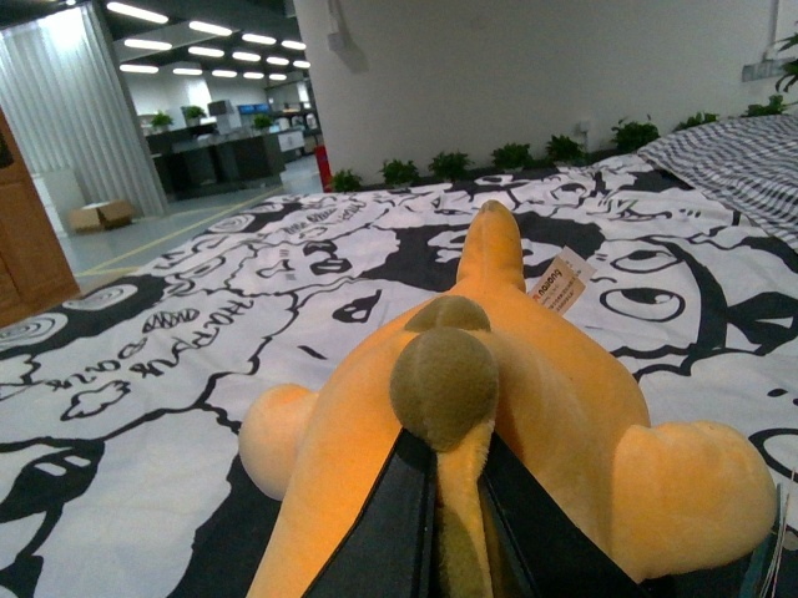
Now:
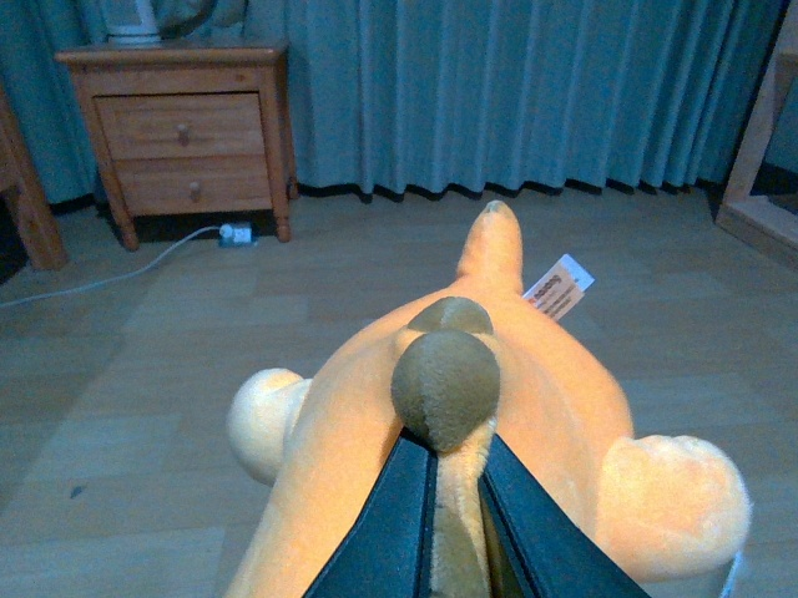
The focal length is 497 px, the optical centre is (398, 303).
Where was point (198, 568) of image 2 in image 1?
out of view
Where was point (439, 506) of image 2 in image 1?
moved
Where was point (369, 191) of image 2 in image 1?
hidden
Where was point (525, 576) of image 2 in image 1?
on the gripper
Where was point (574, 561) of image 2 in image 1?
on the gripper
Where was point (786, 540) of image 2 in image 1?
out of view
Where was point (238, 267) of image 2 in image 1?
hidden
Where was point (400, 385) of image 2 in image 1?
moved
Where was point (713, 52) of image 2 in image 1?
out of view
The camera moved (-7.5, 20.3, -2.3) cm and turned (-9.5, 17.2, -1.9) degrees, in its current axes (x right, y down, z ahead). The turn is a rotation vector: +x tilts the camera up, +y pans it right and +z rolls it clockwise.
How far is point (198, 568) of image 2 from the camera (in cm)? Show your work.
In image 1: out of view, so can't triangulate
Depth ≈ 62.8 cm
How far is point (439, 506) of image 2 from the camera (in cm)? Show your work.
In image 1: it moved, so can't triangulate
Depth ≈ 7.9 cm
